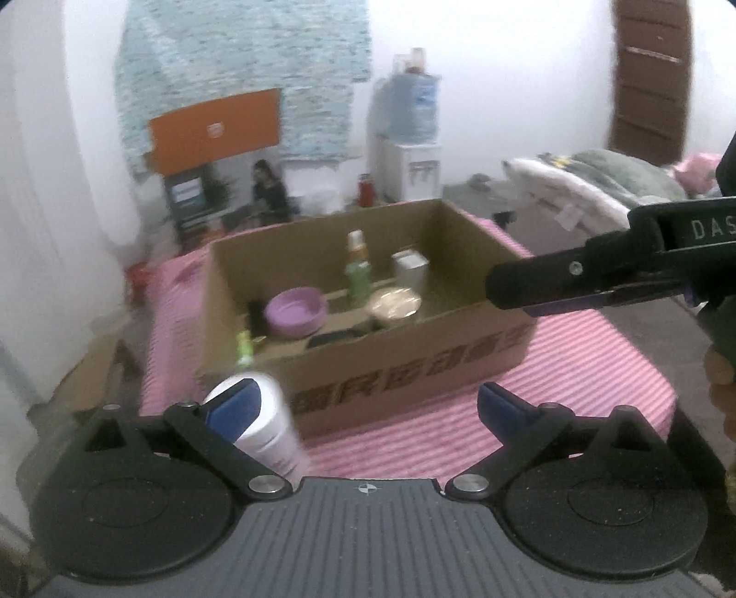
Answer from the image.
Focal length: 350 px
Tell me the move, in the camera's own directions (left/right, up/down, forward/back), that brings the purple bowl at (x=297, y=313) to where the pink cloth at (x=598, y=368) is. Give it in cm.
34.4 right, 6.1 down, 8.7 back
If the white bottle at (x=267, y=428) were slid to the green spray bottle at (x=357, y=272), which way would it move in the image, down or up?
up
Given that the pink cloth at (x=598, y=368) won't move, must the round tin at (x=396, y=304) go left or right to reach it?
right
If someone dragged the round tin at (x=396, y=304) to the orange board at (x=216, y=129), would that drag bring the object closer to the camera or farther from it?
farther
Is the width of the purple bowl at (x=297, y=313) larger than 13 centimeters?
no
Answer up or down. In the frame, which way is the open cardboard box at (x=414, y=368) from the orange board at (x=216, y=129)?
down
